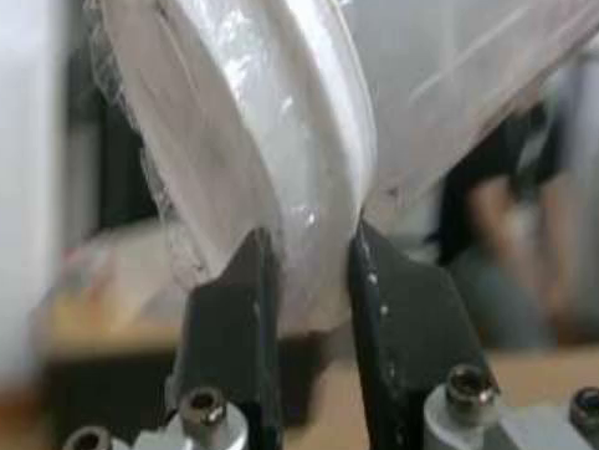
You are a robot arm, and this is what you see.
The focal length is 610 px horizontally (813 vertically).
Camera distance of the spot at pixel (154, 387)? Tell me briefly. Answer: Estimated at 47.3 centimetres.
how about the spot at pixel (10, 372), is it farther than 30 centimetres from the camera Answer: yes
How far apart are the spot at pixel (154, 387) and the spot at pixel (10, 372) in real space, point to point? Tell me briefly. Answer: Roughly 13.4 centimetres.
